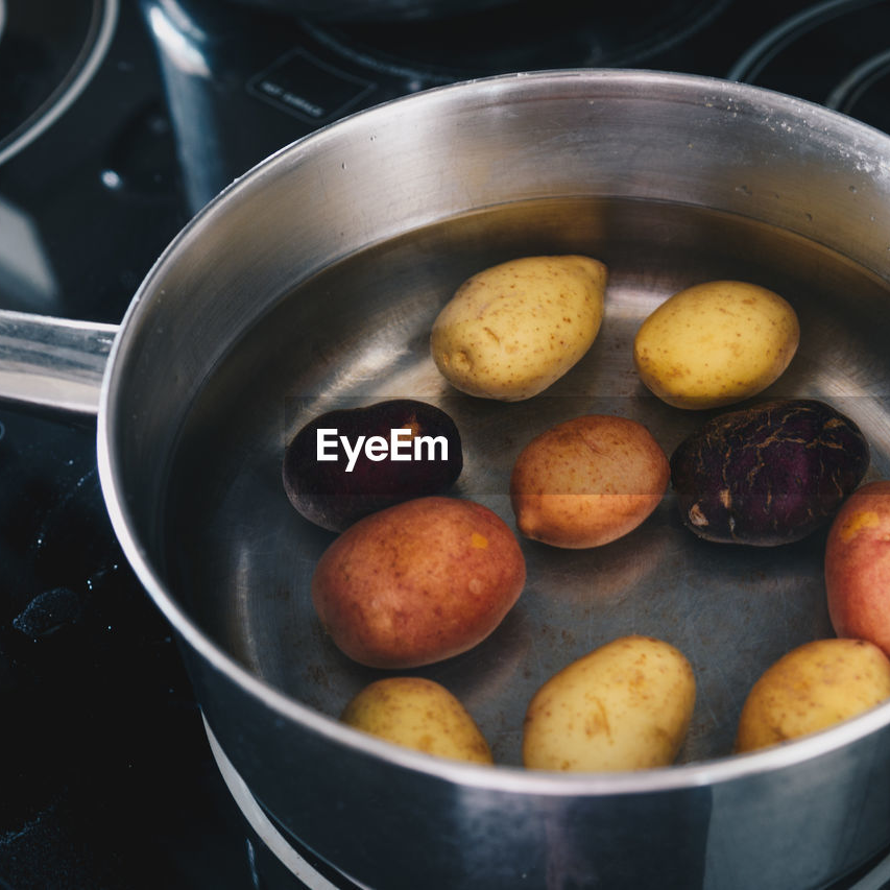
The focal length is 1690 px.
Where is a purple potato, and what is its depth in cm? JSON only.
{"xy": [767, 472], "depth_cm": 42.8}
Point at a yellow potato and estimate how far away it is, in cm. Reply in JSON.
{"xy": [612, 710], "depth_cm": 38.1}
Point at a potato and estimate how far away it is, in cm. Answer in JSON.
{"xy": [417, 581], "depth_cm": 40.5}
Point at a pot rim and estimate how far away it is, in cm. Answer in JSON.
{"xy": [644, 776], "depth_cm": 31.1}
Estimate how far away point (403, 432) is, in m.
0.444
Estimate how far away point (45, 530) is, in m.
0.462
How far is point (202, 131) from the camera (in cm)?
55.8
